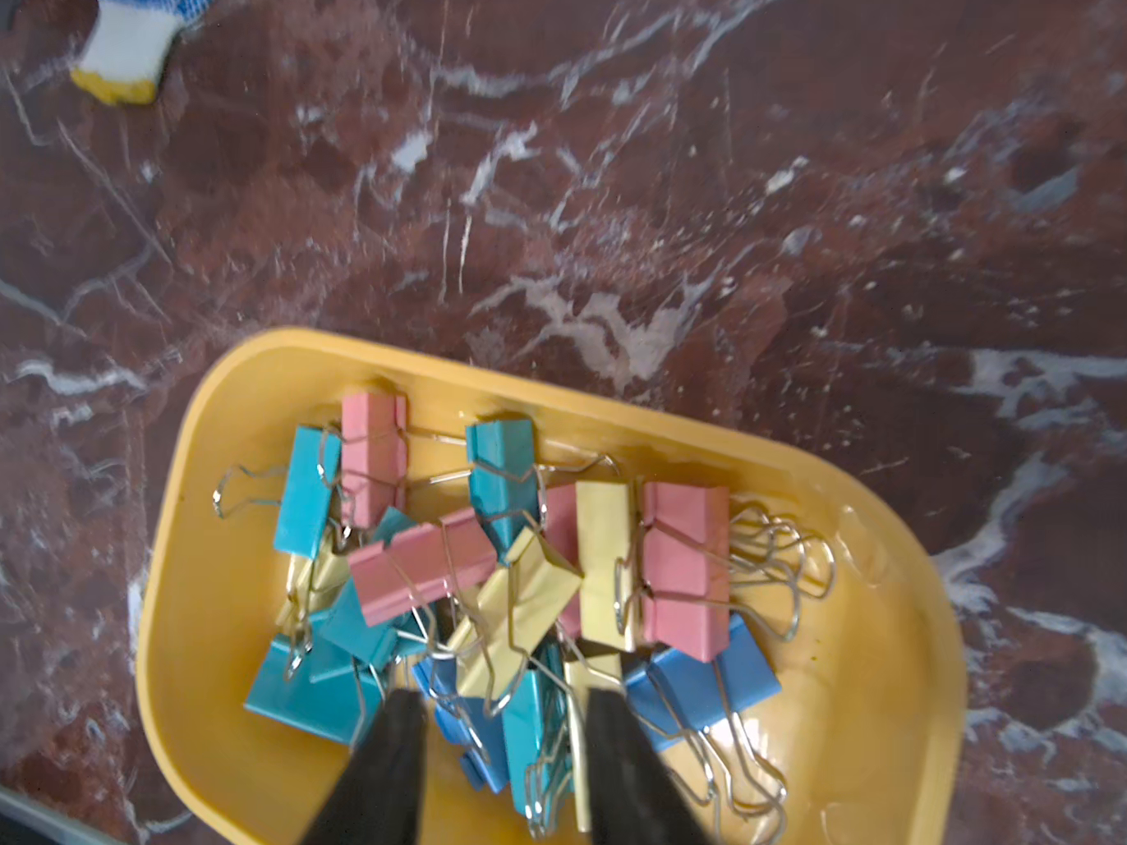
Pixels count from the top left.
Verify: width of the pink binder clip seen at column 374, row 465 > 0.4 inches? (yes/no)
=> yes
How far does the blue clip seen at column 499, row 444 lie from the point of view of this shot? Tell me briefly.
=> Somewhere near 8.2 inches.
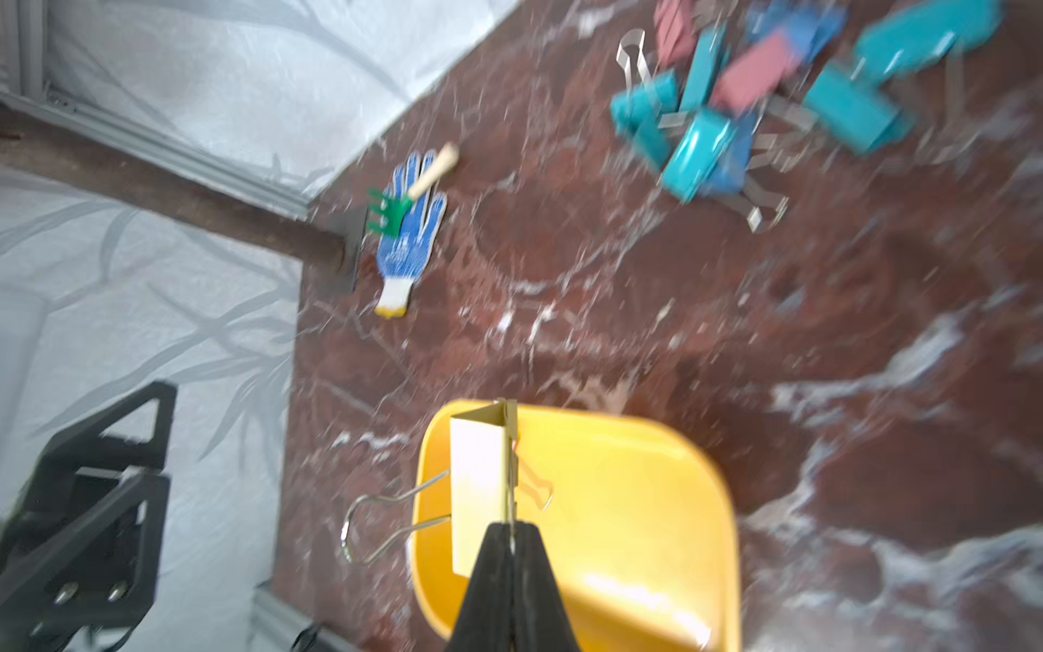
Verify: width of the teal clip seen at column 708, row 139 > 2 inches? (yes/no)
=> no
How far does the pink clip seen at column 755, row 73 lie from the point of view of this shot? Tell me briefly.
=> Somewhere near 9.5 inches.
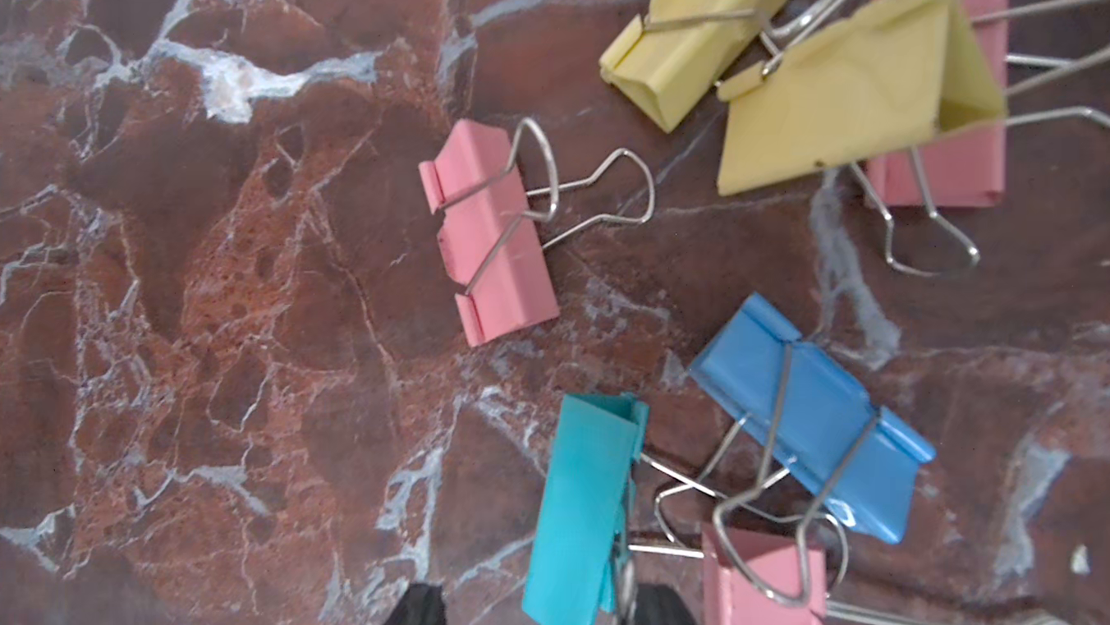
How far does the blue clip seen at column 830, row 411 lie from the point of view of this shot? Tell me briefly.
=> Somewhere near 4.9 inches.
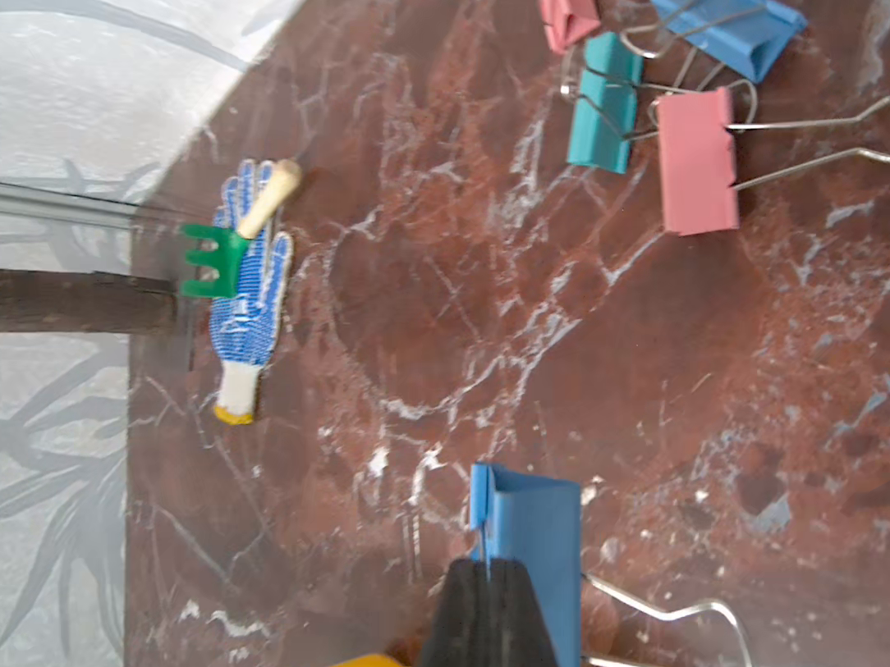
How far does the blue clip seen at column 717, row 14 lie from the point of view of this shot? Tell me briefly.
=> Somewhere near 8.3 inches.
